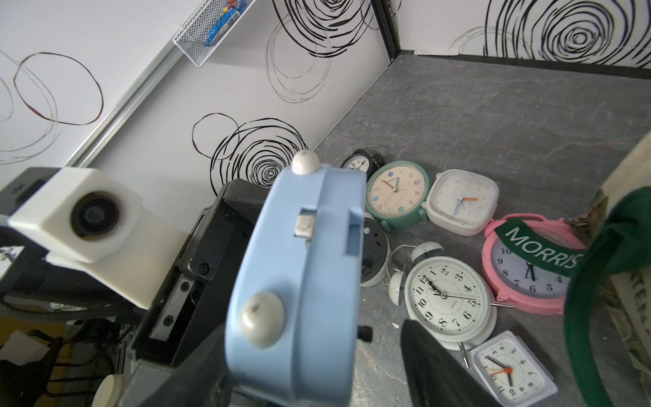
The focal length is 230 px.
The gap between the jaw tips and the pink clock is about 329 mm.
